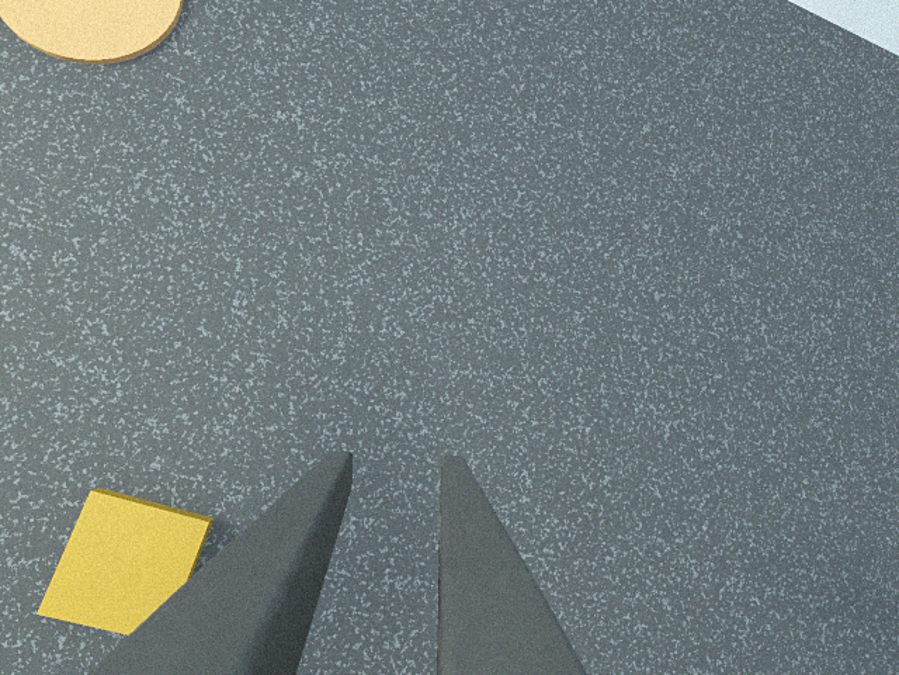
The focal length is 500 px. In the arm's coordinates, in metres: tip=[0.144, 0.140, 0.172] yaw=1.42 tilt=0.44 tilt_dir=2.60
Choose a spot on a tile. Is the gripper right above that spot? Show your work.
Tile: pixel (124, 561)
Spot straight below the gripper: (369, 440)
Error right in the image ≈ -0.116 m
Error up in the image ≈ -0.061 m
Image right, in the arm's axes = (cos(yaw), sin(yaw)) = (cos(1.42), sin(1.42)) = (0.150, 0.989)
Image up, in the arm's axes = (-sin(yaw), cos(yaw)) = (-0.989, 0.150)
Move = error right · image right + error up · image up = -0.116 · (0.150, 0.989) + (-0.061) · (-0.989, 0.150) = (0.043, -0.124) m
Target = tip + move = (0.144, 0.140) + (0.043, -0.124) = (0.187, 0.016) m
Distance to move = √(0.043² + (-0.124)²) = 0.131 m
Lined up (within 0.02 m)? 0.131 ≥ 0.02, so no
